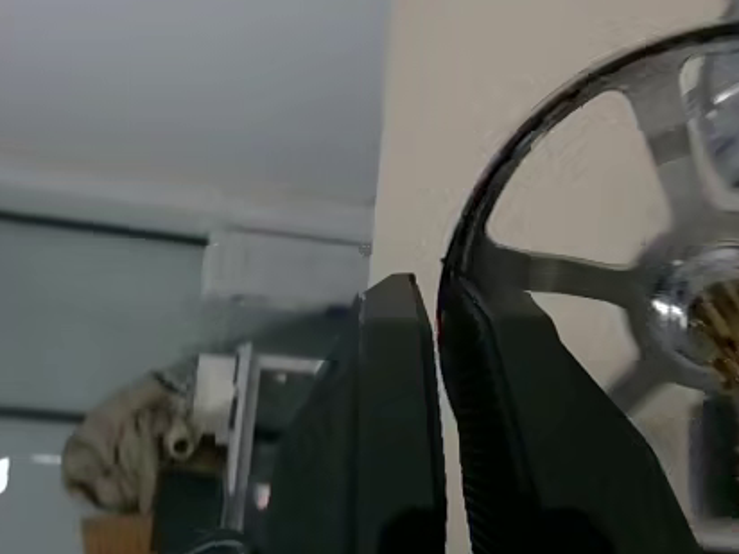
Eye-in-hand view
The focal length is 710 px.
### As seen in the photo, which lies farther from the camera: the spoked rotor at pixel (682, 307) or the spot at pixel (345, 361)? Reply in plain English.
Comparing the spot at pixel (345, 361) and the spoked rotor at pixel (682, 307), the more distant object is the spoked rotor at pixel (682, 307).

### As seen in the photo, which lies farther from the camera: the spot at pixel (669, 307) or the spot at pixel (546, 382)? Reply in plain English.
Comparing the spot at pixel (546, 382) and the spot at pixel (669, 307), the more distant object is the spot at pixel (669, 307).

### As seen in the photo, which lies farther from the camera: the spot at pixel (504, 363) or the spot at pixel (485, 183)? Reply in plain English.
Comparing the spot at pixel (485, 183) and the spot at pixel (504, 363), the more distant object is the spot at pixel (485, 183).

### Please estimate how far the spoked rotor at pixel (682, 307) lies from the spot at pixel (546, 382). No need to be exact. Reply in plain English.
The estimated distance from the spot at pixel (546, 382) to the spoked rotor at pixel (682, 307) is 4 centimetres.

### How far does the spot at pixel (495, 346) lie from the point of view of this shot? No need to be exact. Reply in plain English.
Seen from the camera, the spot at pixel (495, 346) lies at a depth of 7 centimetres.

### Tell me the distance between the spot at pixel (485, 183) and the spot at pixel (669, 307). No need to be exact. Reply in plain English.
The vector from the spot at pixel (485, 183) to the spot at pixel (669, 307) has a length of 3 centimetres.

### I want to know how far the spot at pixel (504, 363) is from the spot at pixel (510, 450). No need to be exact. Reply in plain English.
A straight line from the spot at pixel (504, 363) to the spot at pixel (510, 450) would be 1 centimetre long.

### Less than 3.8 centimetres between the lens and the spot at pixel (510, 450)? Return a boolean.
False

